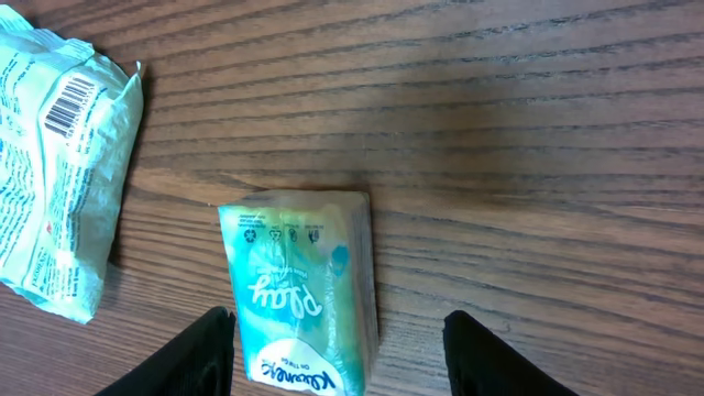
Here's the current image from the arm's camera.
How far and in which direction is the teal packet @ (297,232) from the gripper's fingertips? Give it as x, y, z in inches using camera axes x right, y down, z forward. (-0.6, -0.9, 0.8)
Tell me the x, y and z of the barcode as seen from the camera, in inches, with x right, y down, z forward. (-4.4, -1.2, 5.4)
